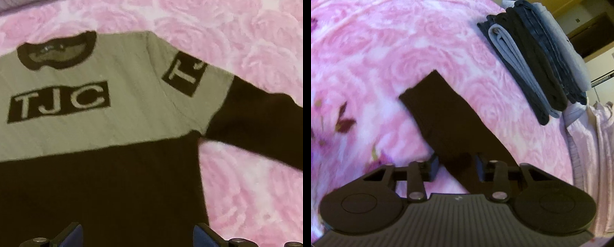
Input: Can you tell how far point [272, 208] is from the camera?
Output: 9.5 inches
Input: Point [76, 40] to point [117, 18], how far?
Output: 3.4 inches
Input: Can you measure point [272, 208] to point [297, 229]?
Output: 1.7 inches
Input: Compare point [36, 19] with point [7, 78]: which one is closer to the camera?
Output: Point [7, 78]
Input: What's the additional depth of point [117, 18] compared with point [297, 229]?
Output: 8.0 inches
Input: Please estimate how far point [7, 78] lies from point [36, 19].
Output: 6.4 inches
